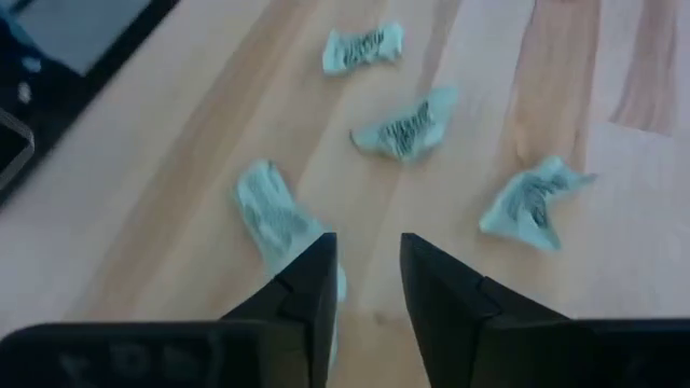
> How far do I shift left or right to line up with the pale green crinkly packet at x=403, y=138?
2.0 centimeters to the right
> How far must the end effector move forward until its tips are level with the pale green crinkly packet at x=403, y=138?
8.1 centimeters
